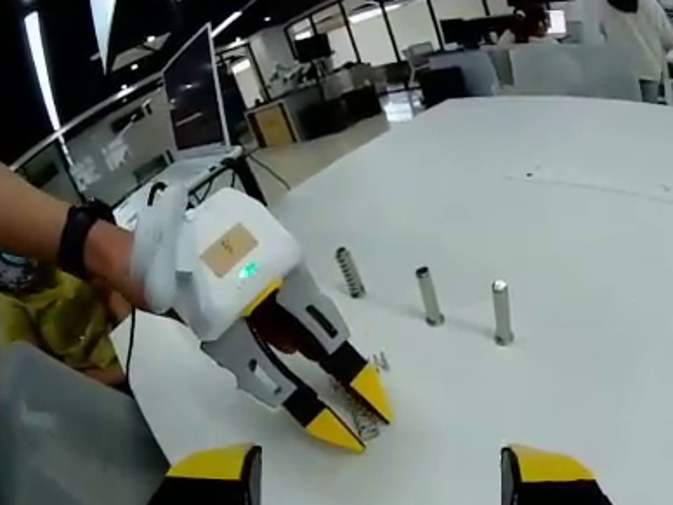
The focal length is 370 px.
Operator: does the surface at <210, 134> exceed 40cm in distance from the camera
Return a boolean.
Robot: true
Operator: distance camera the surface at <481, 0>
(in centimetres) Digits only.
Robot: 462.7
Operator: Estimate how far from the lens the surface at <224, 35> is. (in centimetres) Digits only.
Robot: 522.5
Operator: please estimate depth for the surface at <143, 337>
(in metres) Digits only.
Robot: 0.507
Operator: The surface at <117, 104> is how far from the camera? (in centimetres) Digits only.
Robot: 493.8
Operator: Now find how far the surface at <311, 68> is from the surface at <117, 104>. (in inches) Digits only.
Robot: 126.9
